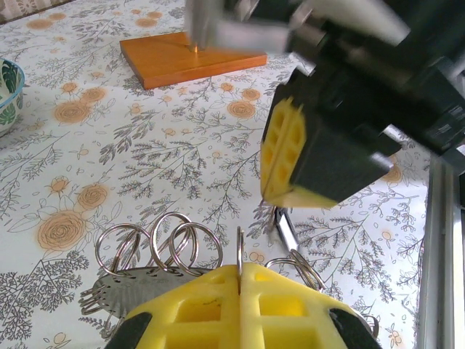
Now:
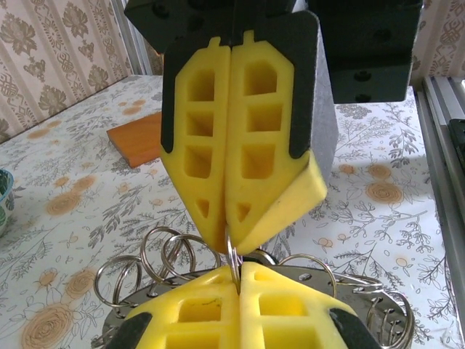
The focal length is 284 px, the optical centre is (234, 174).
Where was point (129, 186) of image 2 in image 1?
[142, 109]
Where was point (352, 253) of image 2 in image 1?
[346, 219]
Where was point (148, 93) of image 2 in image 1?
[165, 5]
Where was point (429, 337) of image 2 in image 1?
[393, 298]
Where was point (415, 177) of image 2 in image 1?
[417, 162]
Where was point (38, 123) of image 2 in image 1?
[38, 11]
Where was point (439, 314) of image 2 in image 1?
[405, 283]
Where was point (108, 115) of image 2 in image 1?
[120, 21]
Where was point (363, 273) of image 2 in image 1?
[352, 238]
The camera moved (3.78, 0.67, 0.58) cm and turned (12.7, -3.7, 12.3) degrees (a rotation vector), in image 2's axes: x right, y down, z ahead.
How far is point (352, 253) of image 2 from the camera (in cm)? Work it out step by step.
Same point in image 1: (346, 219)
Lens distortion: small
With the camera's turn undone = (346, 219) rotated by (-12.7, 3.7, -12.3) degrees = (389, 259)
Shift in x = 389 − 352 = 37 px
Pixels from centre = 389 − 234 = 155 px
Depth = (focal length × move right − pixels from centre × move ahead) / shift = (284 × 3.78 − 155 × 0.58) / 37 = (1073.52 − 89.9) / 37 = 983.62 / 37 = 26.6 cm
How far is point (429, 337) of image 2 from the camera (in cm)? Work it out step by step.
Same point in image 1: (393, 298)
Lens distortion: small
With the camera's turn undone = (393, 298) rotated by (-12.7, 3.7, -12.3) degrees = (474, 342)
Shift in x = 474 − 429 = 45 px
Pixels from centre = 474 − 234 = 240 px
Depth = (focal length × move right − pixels from centre × move ahead) / shift = (284 × 3.78 − 240 × 0.58) / 45 = (1073.52 − 139.2) / 45 = 934.32 / 45 = 20.8 cm
